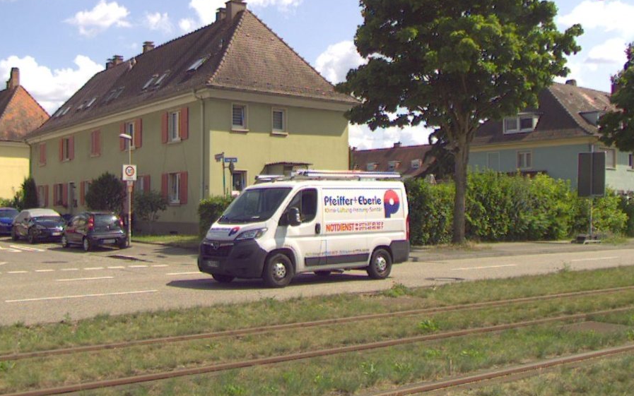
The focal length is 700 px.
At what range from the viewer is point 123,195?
35.8 metres

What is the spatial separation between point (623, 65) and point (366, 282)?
3339 centimetres

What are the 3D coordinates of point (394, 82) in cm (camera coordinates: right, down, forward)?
(297, -441, 2845)

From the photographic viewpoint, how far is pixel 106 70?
4508 cm

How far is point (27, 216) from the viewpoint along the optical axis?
30.3 m

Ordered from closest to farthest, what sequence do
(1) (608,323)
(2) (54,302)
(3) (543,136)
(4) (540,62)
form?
(1) (608,323)
(2) (54,302)
(4) (540,62)
(3) (543,136)

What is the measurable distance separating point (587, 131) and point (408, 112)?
1149 inches

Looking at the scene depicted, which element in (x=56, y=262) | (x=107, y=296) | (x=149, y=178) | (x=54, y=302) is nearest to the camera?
(x=54, y=302)

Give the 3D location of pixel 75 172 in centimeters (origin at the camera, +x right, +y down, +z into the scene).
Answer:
(-1474, -149, 4088)

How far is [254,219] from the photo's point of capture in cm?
1508

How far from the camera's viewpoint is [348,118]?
92.2 feet

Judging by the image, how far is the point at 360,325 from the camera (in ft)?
29.8

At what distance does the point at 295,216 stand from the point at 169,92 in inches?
719

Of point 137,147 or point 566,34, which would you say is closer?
point 566,34

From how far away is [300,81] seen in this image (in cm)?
3323

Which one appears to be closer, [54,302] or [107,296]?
[54,302]

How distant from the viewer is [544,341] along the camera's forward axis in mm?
8162

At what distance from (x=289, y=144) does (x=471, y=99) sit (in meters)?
9.16

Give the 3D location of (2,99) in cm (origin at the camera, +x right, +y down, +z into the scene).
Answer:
(-2673, -809, 5588)

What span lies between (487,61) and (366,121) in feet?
15.4

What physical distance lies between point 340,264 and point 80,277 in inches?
235

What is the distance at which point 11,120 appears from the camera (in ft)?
179

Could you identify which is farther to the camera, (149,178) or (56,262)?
(149,178)
